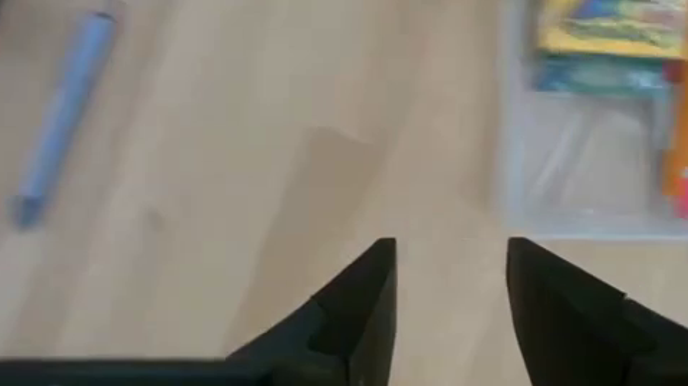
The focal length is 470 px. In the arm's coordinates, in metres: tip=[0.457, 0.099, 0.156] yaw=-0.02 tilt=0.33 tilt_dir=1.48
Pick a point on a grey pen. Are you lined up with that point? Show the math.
Grey pen: at (91, 46)
Going straight down, the gripper lands at: (424, 203)
Error right in the picture ≈ -0.186 m
Error up in the picture ≈ 0.088 m
Picture right, in the arm's axes = (cos(yaw), sin(yaw)) = (cos(-0.02), sin(-0.02)) = (1.000, -0.020)
Picture up, in the arm's axes = (-sin(yaw), cos(yaw)) = (0.020, 1.000)
Move = error right · picture right + error up · picture up = -0.186 · (1.000, -0.020) + 0.088 · (0.020, 1.000) = (-0.184, 0.092) m
Goal = tip + move = (0.457, 0.099) + (-0.184, 0.092) = (0.273, 0.191) m
Distance to move = √((-0.184)² + 0.092²) = 0.206 m
Lined up (within 0.02 m)? 0.206 ≥ 0.02, so no
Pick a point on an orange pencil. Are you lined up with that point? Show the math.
Orange pencil: at (685, 185)
Going straight down, the gripper lands at: (424, 203)
Error right in the picture ≈ 0.147 m
Error up in the picture ≈ 0.010 m
Picture right, in the arm's axes = (cos(yaw), sin(yaw)) = (cos(-0.02), sin(-0.02)) = (1.000, -0.020)
Picture up, in the arm's axes = (-sin(yaw), cos(yaw)) = (0.020, 1.000)
Move = error right · picture right + error up · picture up = 0.147 · (1.000, -0.020) + 0.010 · (0.020, 1.000) = (0.147, 0.007) m
Goal = tip + move = (0.457, 0.099) + (0.147, 0.007) = (0.604, 0.106) m
Distance to move = √(0.147² + 0.007²) = 0.147 m
Lined up (within 0.02 m)? 0.147 ≥ 0.02, so no
